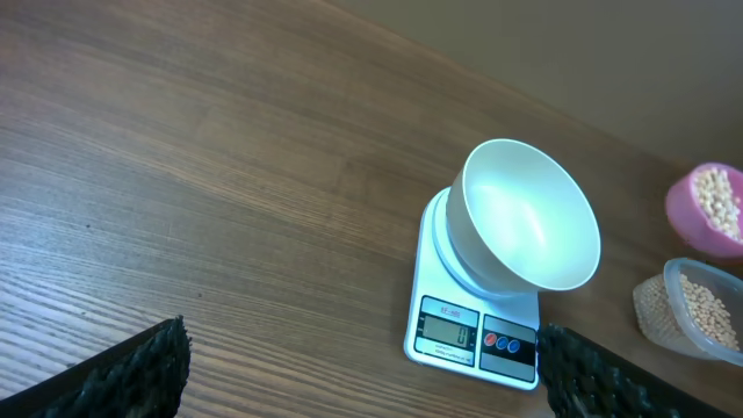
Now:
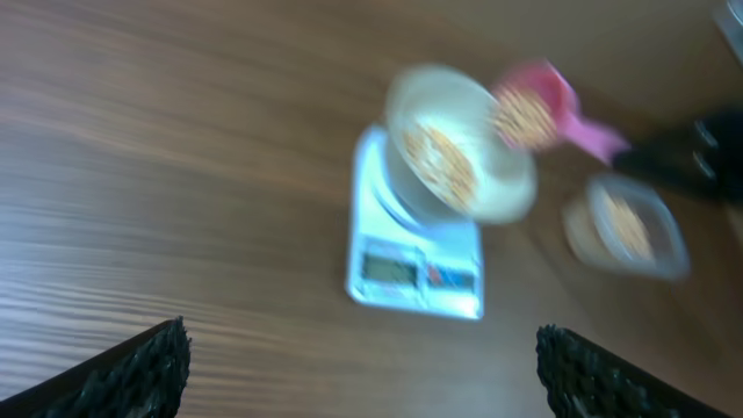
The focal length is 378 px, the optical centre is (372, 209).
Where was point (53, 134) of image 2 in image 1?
[161, 174]
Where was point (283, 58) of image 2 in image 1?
[359, 118]
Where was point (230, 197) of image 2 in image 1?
[301, 243]
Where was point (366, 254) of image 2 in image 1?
[422, 311]
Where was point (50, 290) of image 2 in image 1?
[140, 314]
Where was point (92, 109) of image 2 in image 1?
[194, 155]
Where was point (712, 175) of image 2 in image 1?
out of view
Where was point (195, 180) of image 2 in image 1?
[272, 224]
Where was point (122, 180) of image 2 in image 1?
[210, 219]
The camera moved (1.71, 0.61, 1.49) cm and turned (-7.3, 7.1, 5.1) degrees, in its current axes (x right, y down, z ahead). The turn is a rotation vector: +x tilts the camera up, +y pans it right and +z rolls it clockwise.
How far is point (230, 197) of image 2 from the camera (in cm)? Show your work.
Same point in image 1: (301, 243)
Lens distortion: small
Corrected for the turn = (301, 243) rotated by (7.3, -7.1, -5.1) degrees = (253, 204)
Parallax in x = 253 − 230 = 23 px
Pixels from centre = 253 − 372 = -119 px
Depth = (focal length × move right − pixels from centre × move ahead) / parallax = (378 × 1.71 − (-119) × 1.49) / 23 = (646.38 − (-177.31)) / 23 = 823.69 / 23 = 35.8 cm
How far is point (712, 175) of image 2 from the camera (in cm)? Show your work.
Same point in image 1: out of view, so can't triangulate
Estimated depth ≈ 25.7 cm
